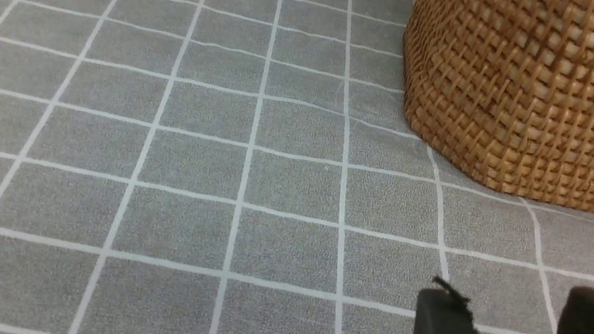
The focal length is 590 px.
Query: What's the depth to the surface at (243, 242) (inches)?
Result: 9.9 in
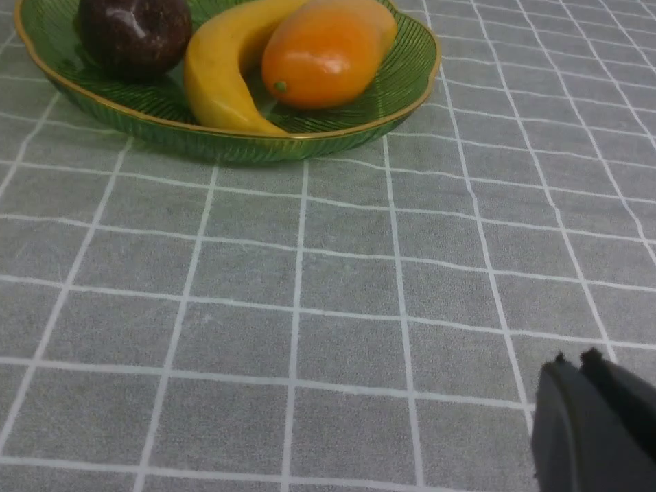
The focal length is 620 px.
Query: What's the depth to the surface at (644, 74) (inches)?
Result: 20.1 in
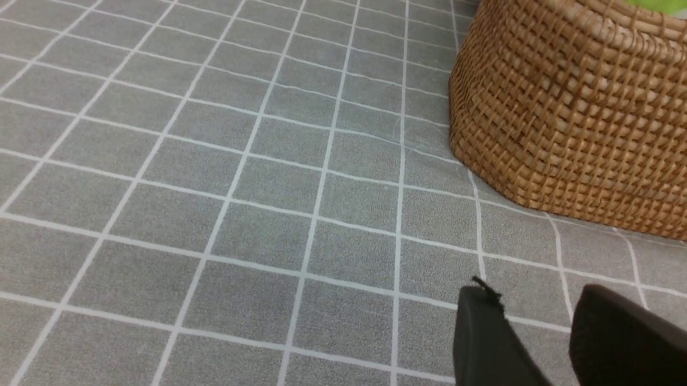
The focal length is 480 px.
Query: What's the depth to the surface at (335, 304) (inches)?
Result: 9.2 in
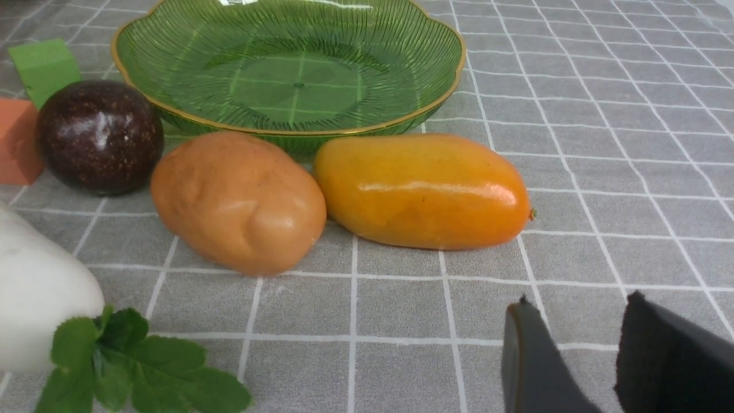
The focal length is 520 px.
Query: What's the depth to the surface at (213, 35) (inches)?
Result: 17.3 in
